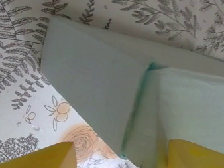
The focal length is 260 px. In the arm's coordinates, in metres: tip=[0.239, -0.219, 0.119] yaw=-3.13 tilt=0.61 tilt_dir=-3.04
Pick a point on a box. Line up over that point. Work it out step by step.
Box: at (201, 105)
Spot straight below the gripper: (111, 143)
Offset right in the image: about 0.039 m
Offset up in the image: about 0.008 m
Image right, in the arm's axes = (cos(yaw), sin(yaw)) = (cos(-3.13), sin(-3.13)) = (-1.000, -0.012)
Image up, in the arm's axes = (-sin(yaw), cos(yaw)) = (0.012, -1.000)
Move = offset right * image right + offset up * image up = 0.039 * (-1.000, -0.012) + 0.008 * (0.012, -1.000) = (-0.039, -0.008) m
Goal = tip + move = (0.239, -0.219) + (-0.039, -0.008) = (0.200, -0.227) m
Distance to move = sqrt((-0.039)^2 + (-0.008)^2) = 0.040 m
Lined up before the move (within 0.02 m)? 0.040 >= 0.02, so no
